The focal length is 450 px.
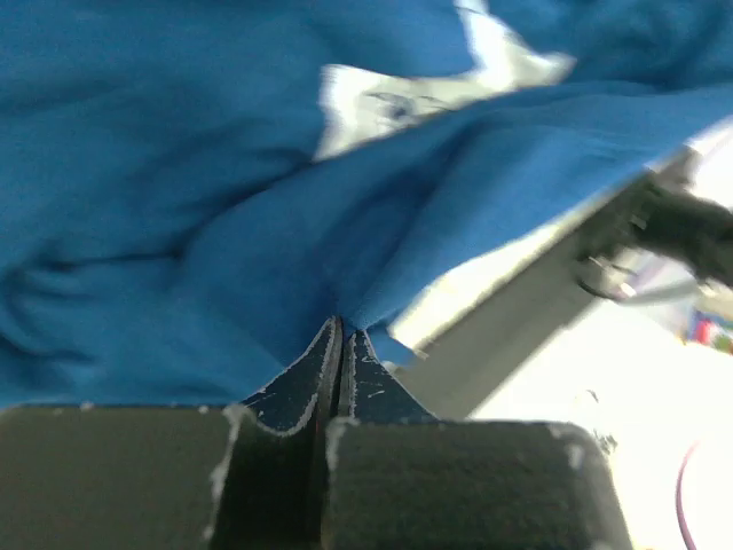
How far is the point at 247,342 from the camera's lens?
211mm

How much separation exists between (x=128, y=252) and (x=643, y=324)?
2.146 feet

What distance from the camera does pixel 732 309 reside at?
2.412 ft

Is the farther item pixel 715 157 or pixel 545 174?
pixel 715 157

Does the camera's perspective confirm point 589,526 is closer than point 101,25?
Yes

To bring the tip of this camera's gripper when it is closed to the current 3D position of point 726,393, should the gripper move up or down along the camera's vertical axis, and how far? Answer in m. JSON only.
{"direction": "down", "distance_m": 0.182}

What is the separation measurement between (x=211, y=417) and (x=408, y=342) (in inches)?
11.17

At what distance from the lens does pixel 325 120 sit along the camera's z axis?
20.5cm

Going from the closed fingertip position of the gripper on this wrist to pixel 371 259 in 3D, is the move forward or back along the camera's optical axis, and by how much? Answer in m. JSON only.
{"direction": "forward", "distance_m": 0.062}

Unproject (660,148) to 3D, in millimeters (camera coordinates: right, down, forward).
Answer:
(163, -72, 245)

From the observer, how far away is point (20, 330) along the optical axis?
0.539 ft

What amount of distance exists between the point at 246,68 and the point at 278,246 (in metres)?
0.075

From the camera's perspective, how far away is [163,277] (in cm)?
19.1

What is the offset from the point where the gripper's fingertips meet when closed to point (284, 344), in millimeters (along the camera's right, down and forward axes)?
(-32, 14, 62)

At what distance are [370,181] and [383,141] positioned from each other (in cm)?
2.3

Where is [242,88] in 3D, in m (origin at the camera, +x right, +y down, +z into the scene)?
(-0.048, -0.074, 0.175)

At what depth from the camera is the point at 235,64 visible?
0.170 m

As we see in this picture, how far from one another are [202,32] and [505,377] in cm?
37.1

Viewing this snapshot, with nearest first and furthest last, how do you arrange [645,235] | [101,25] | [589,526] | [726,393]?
[589,526], [101,25], [645,235], [726,393]

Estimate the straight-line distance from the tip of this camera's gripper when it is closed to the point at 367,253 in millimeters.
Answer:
70

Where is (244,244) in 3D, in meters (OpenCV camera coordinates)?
(-0.053, -0.015, 0.199)

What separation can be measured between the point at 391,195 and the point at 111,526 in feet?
0.668

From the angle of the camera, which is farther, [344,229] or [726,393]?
[726,393]

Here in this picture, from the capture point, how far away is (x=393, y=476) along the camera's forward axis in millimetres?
31

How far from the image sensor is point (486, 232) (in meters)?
0.202

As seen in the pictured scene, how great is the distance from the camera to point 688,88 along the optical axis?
0.295 meters

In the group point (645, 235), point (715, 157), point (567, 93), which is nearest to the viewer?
point (567, 93)
